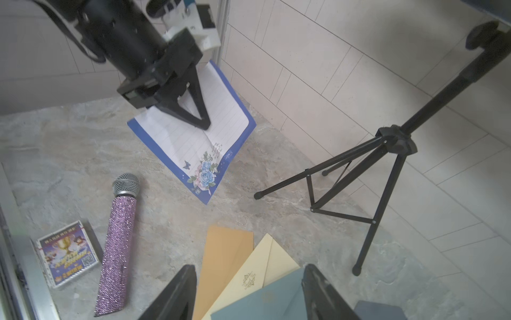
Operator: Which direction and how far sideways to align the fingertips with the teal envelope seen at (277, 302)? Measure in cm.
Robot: The lateral shift required before the jaws line up with the teal envelope seen at (277, 302) is 6.2 centimeters right.
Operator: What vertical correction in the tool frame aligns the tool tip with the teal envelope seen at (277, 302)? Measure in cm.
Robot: The up/down offset of the teal envelope seen at (277, 302) from the tool axis, in the tool frame, is 30.9 centimeters down.
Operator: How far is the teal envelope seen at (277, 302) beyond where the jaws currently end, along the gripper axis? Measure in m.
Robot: The remaining forward travel before the fingers are even with the teal envelope seen at (277, 302) is 0.156 meters.
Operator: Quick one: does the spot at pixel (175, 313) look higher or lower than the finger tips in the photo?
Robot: In the photo, the spot at pixel (175, 313) appears lower than the finger tips.
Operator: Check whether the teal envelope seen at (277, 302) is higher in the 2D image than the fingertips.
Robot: No.
